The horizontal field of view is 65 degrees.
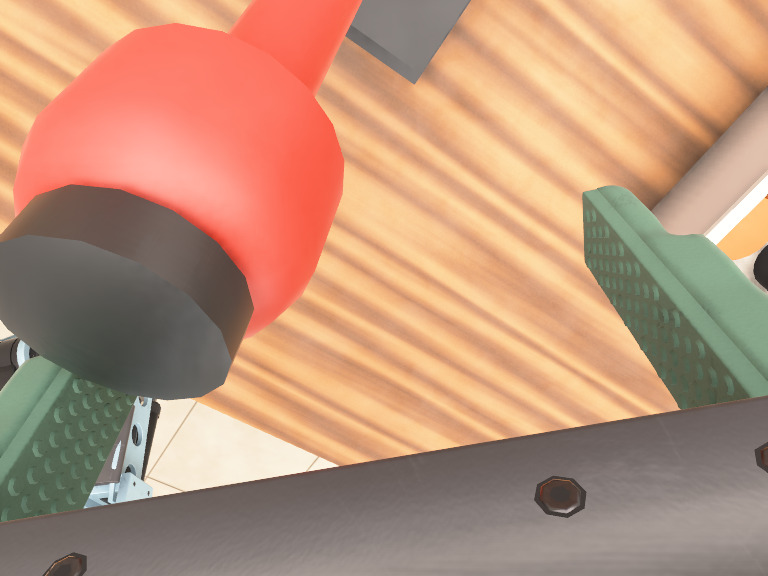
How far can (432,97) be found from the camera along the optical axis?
489mm

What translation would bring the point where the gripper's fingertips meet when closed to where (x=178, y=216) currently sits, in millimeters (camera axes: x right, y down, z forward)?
(-27, -7, -55)

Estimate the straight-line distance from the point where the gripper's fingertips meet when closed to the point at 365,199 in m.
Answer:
0.385

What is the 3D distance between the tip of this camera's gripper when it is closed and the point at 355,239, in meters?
0.399

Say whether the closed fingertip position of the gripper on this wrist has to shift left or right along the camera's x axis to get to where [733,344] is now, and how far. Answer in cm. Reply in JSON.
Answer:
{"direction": "right", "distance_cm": 5.7}

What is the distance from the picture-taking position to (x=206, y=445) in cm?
178.6

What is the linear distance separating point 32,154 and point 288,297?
1.99 inches

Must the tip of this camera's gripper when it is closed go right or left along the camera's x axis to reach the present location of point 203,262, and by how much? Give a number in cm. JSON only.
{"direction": "left", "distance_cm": 2.3}

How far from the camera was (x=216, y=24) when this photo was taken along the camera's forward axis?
45.8cm

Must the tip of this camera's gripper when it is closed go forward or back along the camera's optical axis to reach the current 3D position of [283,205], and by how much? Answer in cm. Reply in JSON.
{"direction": "back", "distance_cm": 4.5}

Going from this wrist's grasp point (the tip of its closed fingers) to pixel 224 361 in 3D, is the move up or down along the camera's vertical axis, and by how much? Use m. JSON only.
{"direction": "down", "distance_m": 0.017}

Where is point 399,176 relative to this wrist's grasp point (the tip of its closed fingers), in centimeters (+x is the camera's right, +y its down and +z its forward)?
(1.9, -9.2, 36.9)

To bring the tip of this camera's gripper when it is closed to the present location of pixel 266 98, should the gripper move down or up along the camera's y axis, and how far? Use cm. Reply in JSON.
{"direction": "up", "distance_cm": 3.1}

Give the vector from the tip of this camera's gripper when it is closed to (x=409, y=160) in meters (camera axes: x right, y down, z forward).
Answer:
(0.028, -0.104, 0.362)

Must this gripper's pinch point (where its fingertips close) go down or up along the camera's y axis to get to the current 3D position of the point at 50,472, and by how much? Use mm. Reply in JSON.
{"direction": "down", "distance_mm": 37}

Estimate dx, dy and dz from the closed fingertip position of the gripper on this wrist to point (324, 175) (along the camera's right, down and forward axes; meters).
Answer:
(-0.006, -0.018, -0.030)

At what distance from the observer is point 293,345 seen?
604 millimetres

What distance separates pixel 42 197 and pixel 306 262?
0.046m

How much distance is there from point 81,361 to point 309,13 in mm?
109

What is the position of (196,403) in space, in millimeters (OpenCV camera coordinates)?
(-529, 326, 1707)
